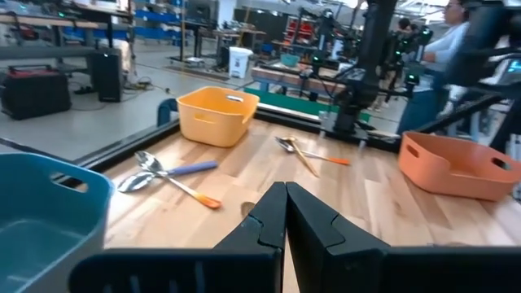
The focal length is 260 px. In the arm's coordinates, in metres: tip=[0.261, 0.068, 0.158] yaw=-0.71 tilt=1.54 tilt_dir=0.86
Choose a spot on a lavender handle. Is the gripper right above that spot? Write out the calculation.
Lavender handle: pixel (189, 169)
Going straight down, the gripper lands: below the image
Gap right in the image ≈ -0.110 m
Gap up in the image ≈ 0.300 m
Image right, in the arm's axes = (cos(yaw), sin(yaw)) = (cos(-0.71), sin(-0.71)) = (0.758, -0.652)
Image up, in the arm's axes = (-sin(yaw), cos(yaw)) = (0.652, 0.758)
Move = gap right * image right + gap up * image up = -0.110 * (0.758, -0.652) + 0.300 * (0.652, 0.758) = (0.112, 0.299) m
New position = tip + move = (0.261, 0.068) + (0.112, 0.299) = (0.373, 0.367) m
Distance to move = sqrt(0.112^2 + 0.299^2) = 0.319 m
Lined up (within 0.02 m)? 0.319 >= 0.02, so no
